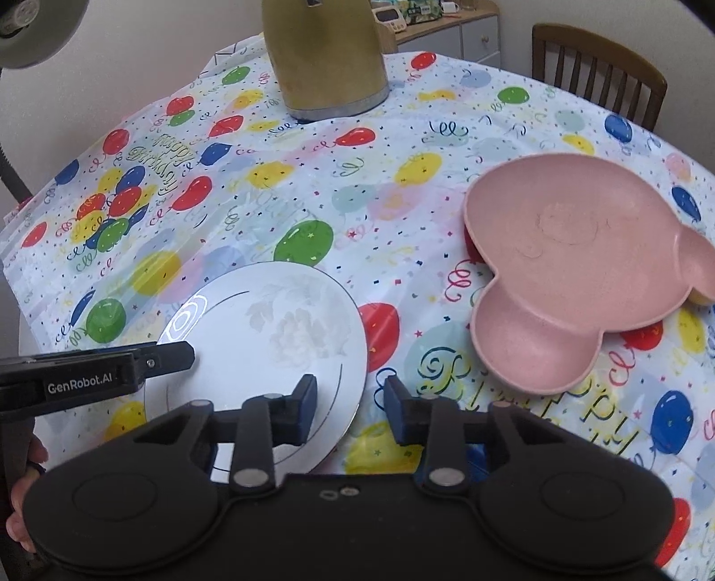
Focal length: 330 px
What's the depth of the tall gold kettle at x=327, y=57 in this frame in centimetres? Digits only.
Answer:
29.1
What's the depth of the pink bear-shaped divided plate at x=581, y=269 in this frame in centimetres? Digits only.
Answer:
18.9
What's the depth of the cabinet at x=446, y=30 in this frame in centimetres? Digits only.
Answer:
54.4
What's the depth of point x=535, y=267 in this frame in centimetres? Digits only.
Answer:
19.6
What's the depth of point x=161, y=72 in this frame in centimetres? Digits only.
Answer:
47.4
